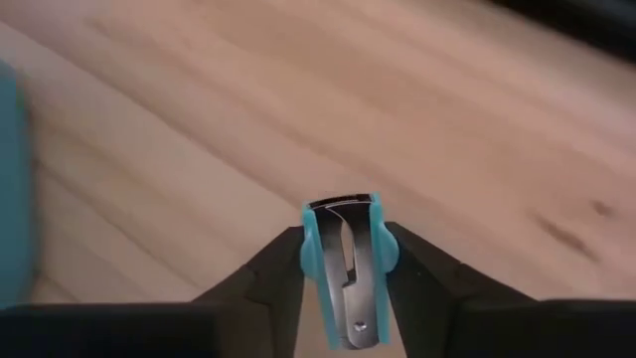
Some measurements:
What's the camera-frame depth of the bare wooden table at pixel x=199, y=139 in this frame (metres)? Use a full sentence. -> The z-distance from the camera to the bare wooden table at pixel x=199, y=139 is 0.159 metres.
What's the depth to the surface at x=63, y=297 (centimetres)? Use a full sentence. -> The surface at x=63, y=297 has a depth from the camera of 15.2 centimetres.
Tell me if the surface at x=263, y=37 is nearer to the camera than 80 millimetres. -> no
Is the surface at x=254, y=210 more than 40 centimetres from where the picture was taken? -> no
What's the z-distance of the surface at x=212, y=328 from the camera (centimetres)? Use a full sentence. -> The camera is separated from the surface at x=212, y=328 by 3.4 centimetres.
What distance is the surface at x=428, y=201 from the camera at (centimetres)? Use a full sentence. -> Relative to the camera, the surface at x=428, y=201 sits at a depth of 14.2 centimetres.
